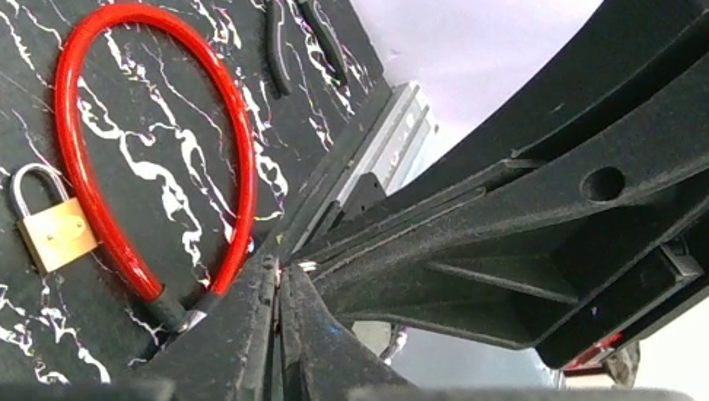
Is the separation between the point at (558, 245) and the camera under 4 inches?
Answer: No
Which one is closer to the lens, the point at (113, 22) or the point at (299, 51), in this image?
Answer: I'd say the point at (113, 22).
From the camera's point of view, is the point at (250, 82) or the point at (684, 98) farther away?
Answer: I'd go with the point at (250, 82).
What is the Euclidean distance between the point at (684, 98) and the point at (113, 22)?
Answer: I get 14 inches.
